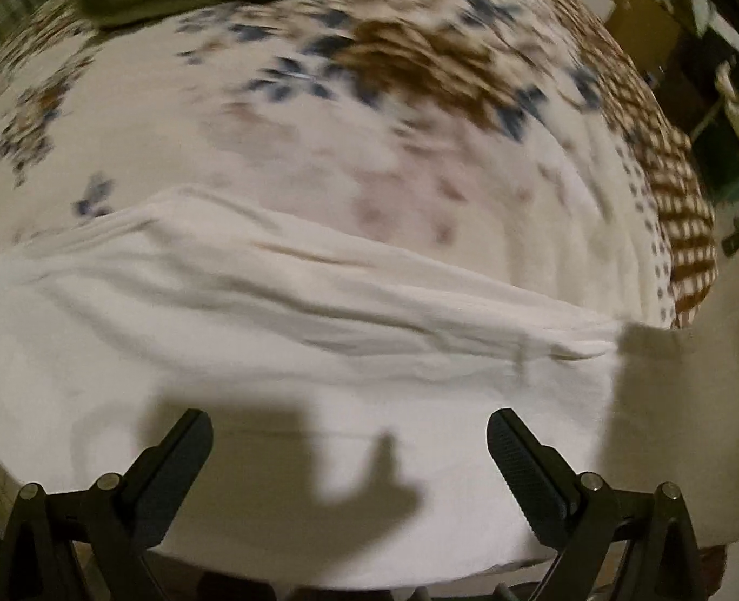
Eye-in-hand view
the depth at the spot at column 423, row 43? Round it. Tell me briefly. -> Approximately 22cm.
The floral blanket at pixel column 346, row 124 is how far from the camera? Round it. Tell me briefly. -> The depth is 20cm.
Is the camera closer to the spot at column 345, row 60 than to the spot at column 150, row 274? Reply YES or NO. -> NO
is the spot at column 117, row 456 nearer to camera compared to the spot at column 129, row 195
Reply YES or NO. -> YES
